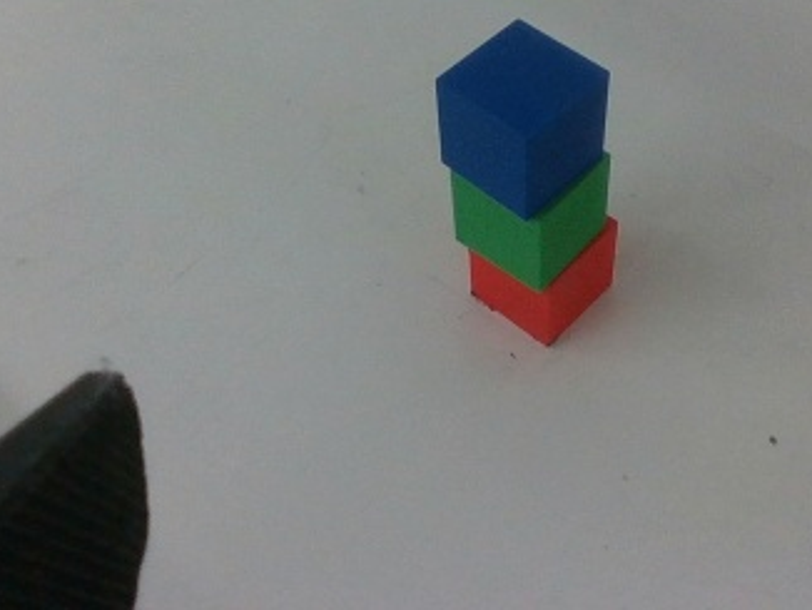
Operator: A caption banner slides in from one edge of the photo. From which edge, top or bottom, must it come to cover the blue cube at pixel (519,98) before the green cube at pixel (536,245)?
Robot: top
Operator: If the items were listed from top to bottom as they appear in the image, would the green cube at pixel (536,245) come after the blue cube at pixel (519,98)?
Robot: yes
